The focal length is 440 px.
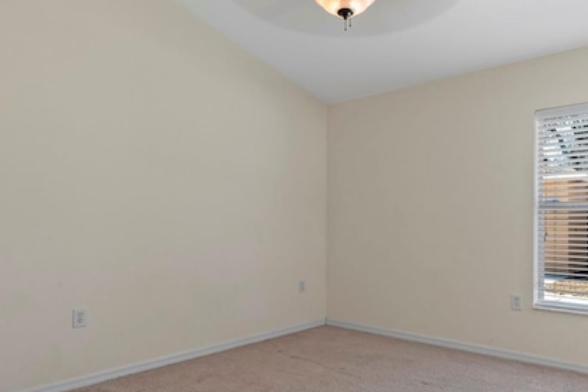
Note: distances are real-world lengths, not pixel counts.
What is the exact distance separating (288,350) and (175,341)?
89cm

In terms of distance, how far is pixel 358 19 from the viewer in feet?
10.4

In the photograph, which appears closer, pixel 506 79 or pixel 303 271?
pixel 506 79

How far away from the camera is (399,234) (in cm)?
405

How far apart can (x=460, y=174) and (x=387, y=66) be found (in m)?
1.10

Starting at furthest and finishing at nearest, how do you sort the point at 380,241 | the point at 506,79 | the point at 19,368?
the point at 380,241 → the point at 506,79 → the point at 19,368

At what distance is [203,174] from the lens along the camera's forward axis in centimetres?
377

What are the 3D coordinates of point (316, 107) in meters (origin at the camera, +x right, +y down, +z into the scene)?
(0.26, -0.91, 4.70)

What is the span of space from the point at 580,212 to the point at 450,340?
1.48m

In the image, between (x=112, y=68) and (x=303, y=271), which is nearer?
(x=112, y=68)

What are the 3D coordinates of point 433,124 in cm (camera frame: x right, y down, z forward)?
(124, -63, 384)

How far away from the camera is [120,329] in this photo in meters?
3.26

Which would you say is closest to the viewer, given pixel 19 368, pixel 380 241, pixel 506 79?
pixel 19 368

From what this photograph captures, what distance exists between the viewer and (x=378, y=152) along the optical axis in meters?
4.26

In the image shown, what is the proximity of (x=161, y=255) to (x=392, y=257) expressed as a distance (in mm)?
2011

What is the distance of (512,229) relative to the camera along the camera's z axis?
328 cm

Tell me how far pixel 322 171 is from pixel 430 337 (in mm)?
2009

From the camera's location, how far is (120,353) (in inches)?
128

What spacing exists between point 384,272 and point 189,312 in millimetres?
1768

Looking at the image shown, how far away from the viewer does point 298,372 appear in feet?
10.3

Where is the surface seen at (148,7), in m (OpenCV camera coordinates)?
(-1.03, -1.37, 3.51)

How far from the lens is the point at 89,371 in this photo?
3.09m

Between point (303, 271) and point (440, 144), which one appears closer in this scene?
point (440, 144)
